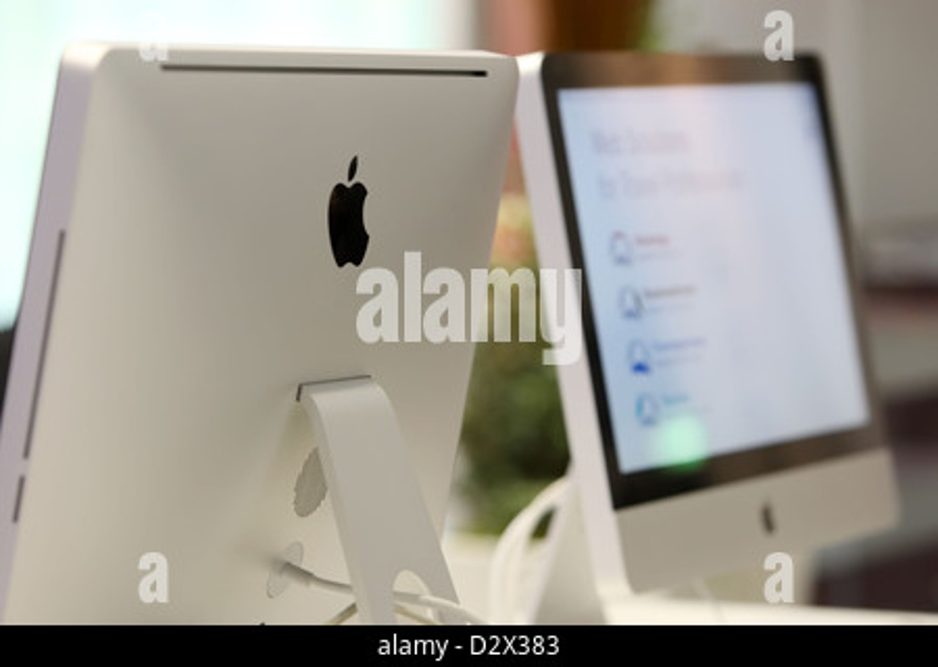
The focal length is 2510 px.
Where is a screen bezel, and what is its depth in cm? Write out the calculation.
Location: (701, 73)
Edges: (659, 57), (738, 478)
Size in the image = sqrt((738 - 659)^2 + (478 - 57)^2) = 428 px
True size ≈ 32.5 cm
Depth = focal length * true size / size in the image = 2510 * 32.5 / 428 = 190.6 cm
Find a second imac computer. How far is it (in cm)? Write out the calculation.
Location: (705, 309)
Edges: (655, 55), (751, 567)
Size in the image = sqrt((751 - 655)^2 + (567 - 55)^2) = 521 px
True size ≈ 39.7 cm
Depth = focal length * true size / size in the image = 2510 * 39.7 / 521 = 191.3 cm
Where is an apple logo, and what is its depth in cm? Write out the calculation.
Location: (349, 219)
Edges: (342, 265), (355, 157)
Size in the image = sqrt((355 - 342)^2 + (265 - 157)^2) = 109 px
True size ≈ 6.5 cm
Depth = focal length * true size / size in the image = 2510 * 6.5 / 109 = 149.7 cm
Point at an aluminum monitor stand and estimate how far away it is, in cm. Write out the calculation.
Location: (374, 497)
Edges: (338, 380), (445, 622)
Size in the image = sqrt((445 - 338)^2 + (622 - 380)^2) = 265 px
True size ≈ 15.7 cm
Depth = focal length * true size / size in the image = 2510 * 15.7 / 265 = 148.7 cm
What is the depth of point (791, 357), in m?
2.013
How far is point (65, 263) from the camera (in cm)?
133.3
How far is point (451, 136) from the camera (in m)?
1.557
